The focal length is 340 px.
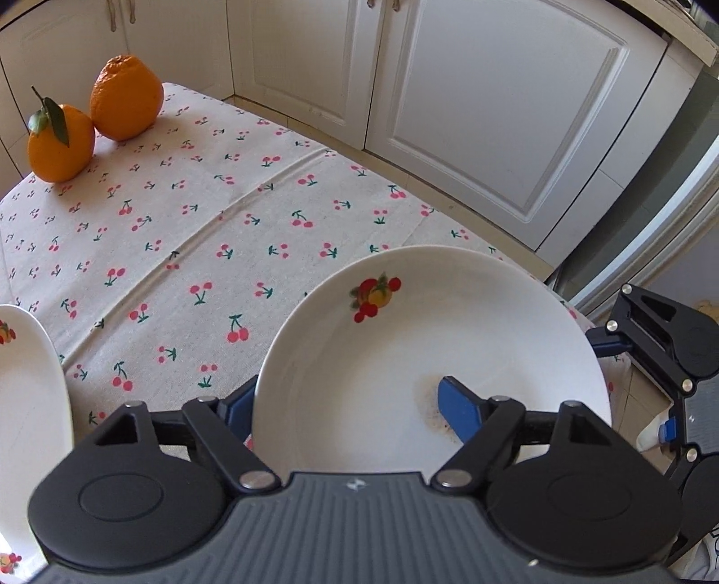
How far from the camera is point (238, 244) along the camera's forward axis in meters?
0.20

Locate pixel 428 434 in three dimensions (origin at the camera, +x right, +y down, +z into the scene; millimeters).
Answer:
(34, 63, 148)

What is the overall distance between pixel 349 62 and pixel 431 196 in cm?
44.8

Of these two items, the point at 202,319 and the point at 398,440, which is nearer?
the point at 398,440

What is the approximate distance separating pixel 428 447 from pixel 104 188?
1.034ft

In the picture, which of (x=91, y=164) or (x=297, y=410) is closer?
(x=297, y=410)

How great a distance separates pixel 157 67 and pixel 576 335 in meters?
1.22

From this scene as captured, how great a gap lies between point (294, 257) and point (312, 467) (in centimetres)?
12.3

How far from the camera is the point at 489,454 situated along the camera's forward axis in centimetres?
6.8

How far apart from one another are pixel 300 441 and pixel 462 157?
2.652 ft

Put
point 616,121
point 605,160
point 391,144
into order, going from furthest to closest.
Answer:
point 391,144 > point 605,160 > point 616,121

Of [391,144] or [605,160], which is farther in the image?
[391,144]

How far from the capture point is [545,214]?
716 millimetres

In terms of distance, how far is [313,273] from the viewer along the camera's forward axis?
19.8 centimetres

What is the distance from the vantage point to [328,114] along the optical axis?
35.63 inches

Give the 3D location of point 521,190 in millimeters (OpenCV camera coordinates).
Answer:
(404, -275, 720)

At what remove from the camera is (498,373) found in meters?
0.16

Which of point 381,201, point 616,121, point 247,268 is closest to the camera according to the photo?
point 247,268

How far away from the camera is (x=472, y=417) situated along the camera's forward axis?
11.1cm

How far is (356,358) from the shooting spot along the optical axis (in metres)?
0.16

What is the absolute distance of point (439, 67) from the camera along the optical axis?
23.66 inches

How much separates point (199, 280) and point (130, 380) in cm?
7.3

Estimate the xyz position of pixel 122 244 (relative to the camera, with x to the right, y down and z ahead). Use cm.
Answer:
(-16.7, -4.1, 19.4)
